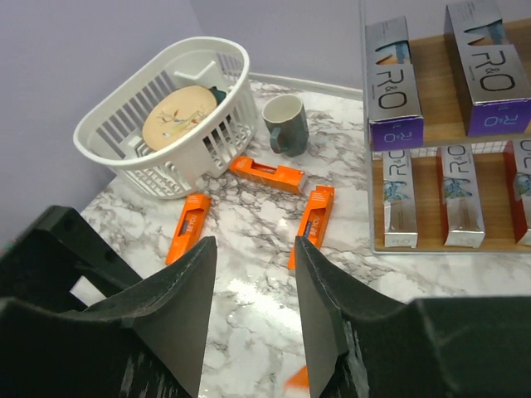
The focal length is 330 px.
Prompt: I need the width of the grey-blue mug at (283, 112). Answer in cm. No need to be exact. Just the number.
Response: 7

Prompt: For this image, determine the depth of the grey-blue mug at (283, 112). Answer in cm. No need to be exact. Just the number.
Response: 66

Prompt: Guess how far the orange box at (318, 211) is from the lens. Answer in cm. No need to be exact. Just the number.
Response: 58

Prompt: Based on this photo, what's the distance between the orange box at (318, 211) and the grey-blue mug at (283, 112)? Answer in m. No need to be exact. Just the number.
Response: 0.22

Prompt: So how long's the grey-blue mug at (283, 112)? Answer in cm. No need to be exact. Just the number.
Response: 12

